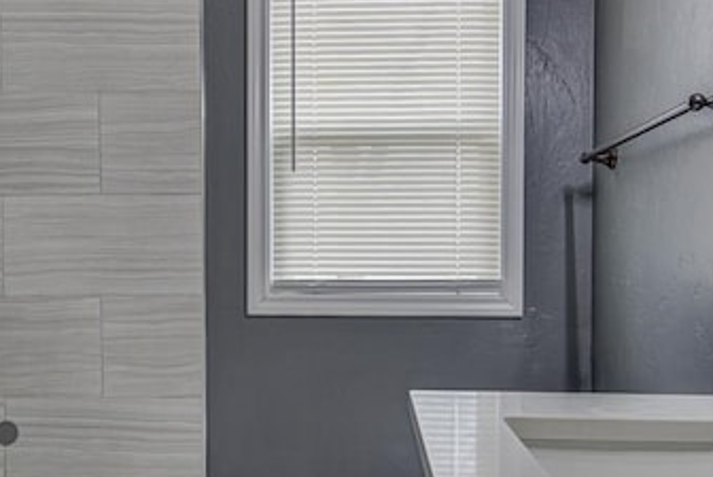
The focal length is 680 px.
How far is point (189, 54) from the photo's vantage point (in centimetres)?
212

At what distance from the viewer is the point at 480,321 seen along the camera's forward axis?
2101 mm

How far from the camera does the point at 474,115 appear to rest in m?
2.14

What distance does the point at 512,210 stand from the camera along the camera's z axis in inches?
83.0

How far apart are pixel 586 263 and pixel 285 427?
1.06m

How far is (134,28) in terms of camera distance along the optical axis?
2127mm

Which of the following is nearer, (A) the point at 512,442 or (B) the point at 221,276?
(A) the point at 512,442

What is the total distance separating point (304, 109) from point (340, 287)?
0.57m

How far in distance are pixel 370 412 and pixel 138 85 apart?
124 centimetres

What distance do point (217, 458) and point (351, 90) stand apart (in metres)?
1.23

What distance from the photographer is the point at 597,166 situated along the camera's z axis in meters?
2.11

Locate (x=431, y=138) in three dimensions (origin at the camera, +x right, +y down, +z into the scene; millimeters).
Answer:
(231, -305, 2143)

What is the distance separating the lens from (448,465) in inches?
32.9

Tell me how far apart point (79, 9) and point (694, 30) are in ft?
5.64

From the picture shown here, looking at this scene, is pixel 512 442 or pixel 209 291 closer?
pixel 512 442

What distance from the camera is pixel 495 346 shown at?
2097 millimetres

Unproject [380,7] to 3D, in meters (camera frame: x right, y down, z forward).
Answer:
(0.07, -0.71, 2.16)

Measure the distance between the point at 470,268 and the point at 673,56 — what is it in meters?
0.81

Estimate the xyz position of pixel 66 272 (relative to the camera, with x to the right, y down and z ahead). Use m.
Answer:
(-0.90, 0.11, 2.10)

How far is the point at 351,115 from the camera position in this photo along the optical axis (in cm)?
215

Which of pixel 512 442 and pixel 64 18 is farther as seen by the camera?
pixel 64 18
